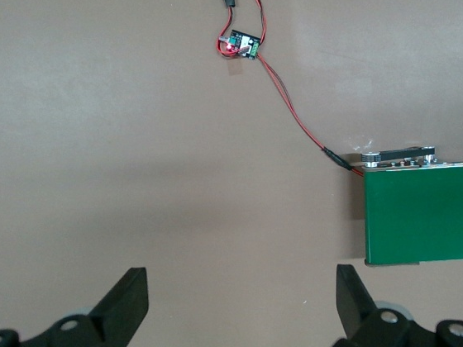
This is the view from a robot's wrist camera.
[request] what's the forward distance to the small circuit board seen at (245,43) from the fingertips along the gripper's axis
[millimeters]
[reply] 367 millimeters.
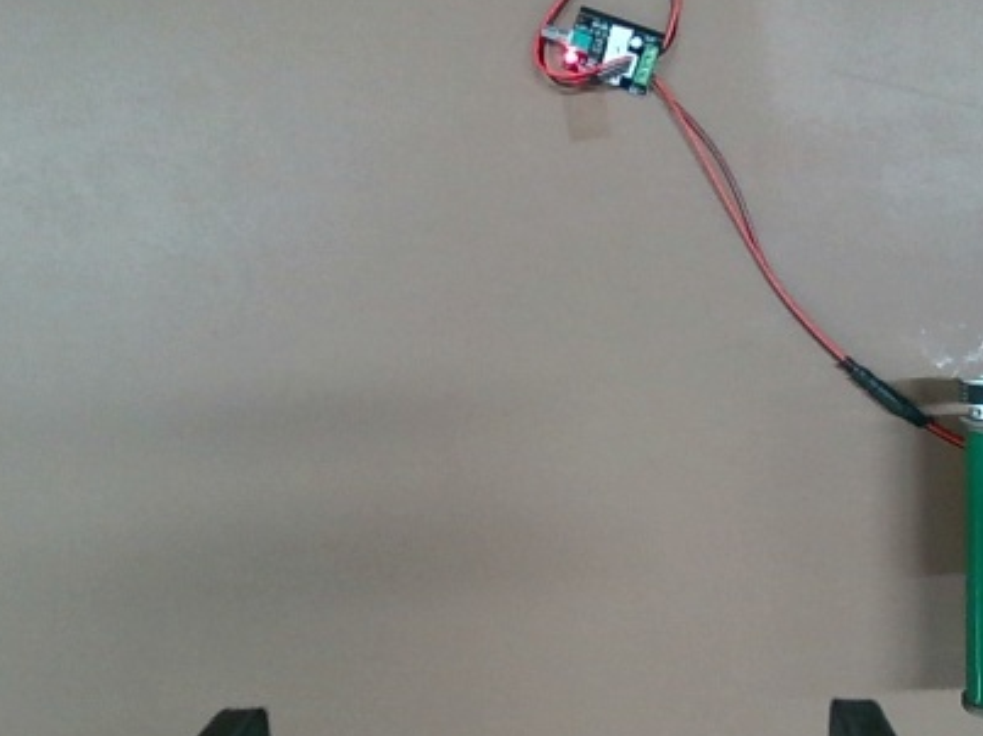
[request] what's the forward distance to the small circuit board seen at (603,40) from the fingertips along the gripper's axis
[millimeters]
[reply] 367 millimeters.
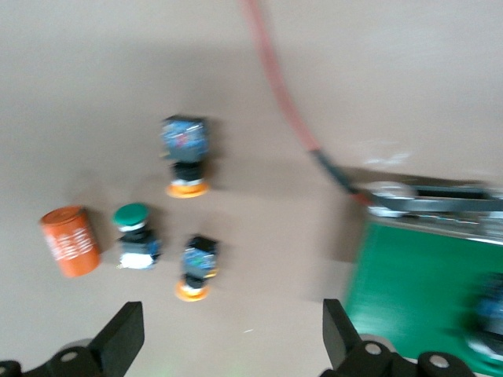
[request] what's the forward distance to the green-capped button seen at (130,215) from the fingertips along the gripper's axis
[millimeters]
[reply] 184 millimeters.
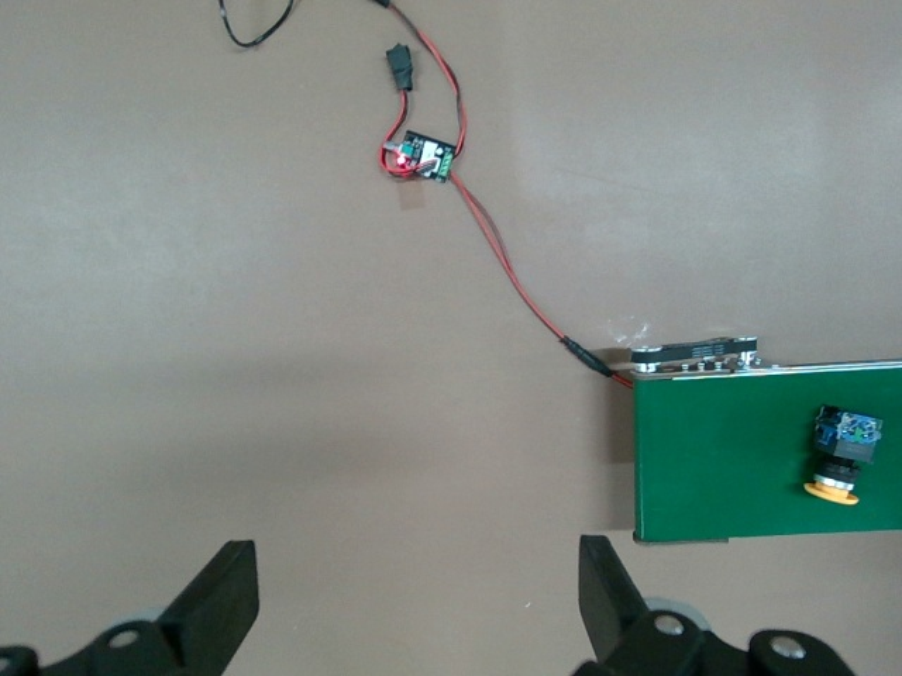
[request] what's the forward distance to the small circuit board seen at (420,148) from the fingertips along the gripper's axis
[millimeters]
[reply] 356 millimeters.
